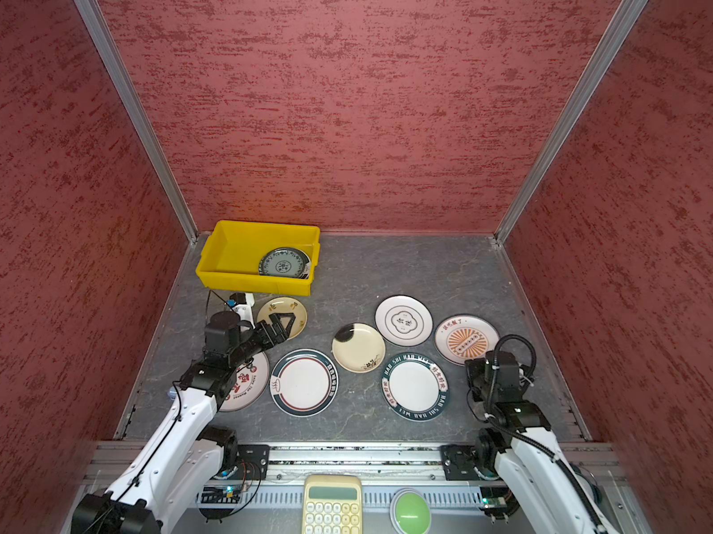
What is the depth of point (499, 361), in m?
0.653
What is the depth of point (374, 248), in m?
1.213
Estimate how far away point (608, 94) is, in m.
0.811
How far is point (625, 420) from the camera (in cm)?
74.3
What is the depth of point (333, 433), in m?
0.800
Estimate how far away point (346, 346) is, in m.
0.947
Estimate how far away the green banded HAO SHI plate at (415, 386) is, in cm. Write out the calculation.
Actual size ≈ 17.9 cm
Edge pixels: (415, 352), (415, 420)
Size in pixels = 420 - 352 = 68 px
Focal length ≈ 320 px
Distance from the camera = focal length × actual size / size in pixels = 320 × 17.9 / 68 = 84.2 cm
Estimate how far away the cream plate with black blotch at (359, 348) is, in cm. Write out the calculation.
Actual size ≈ 14.5 cm
Edge pixels: (359, 323), (359, 373)
Size in pixels = 373 - 323 = 50 px
Distance from the camera = focal length × actual size / size in pixels = 320 × 14.5 / 50 = 92.8 cm
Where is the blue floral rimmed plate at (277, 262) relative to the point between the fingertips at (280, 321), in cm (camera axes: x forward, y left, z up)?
31.8, 6.4, 15.3
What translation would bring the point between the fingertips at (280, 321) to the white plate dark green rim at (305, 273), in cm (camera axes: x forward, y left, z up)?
28.5, -3.9, 11.6
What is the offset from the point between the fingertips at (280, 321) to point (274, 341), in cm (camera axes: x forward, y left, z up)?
-10.3, -0.3, -2.8
